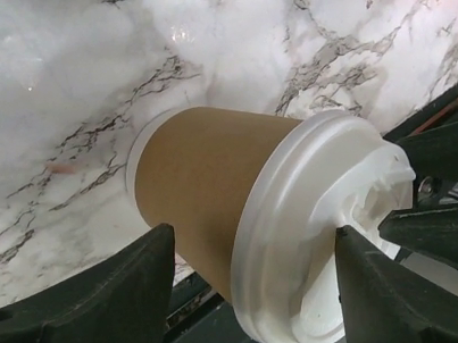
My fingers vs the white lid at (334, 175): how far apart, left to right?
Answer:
Something like 2.5 centimeters right.
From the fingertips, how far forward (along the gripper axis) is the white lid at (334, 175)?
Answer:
Looks like 0.7 centimeters.
